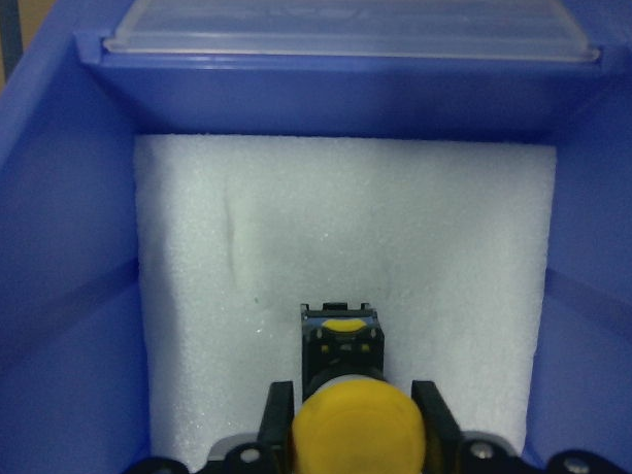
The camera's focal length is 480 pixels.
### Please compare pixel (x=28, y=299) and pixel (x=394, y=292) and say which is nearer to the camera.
pixel (x=28, y=299)

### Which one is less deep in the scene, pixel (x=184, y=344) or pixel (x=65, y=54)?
pixel (x=65, y=54)

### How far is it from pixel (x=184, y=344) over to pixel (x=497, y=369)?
13.4 centimetres

